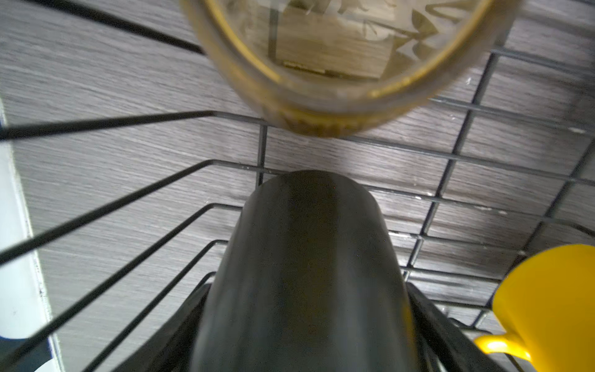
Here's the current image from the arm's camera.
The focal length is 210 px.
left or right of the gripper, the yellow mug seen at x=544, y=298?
Right

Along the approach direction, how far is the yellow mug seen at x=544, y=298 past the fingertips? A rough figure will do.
2 cm

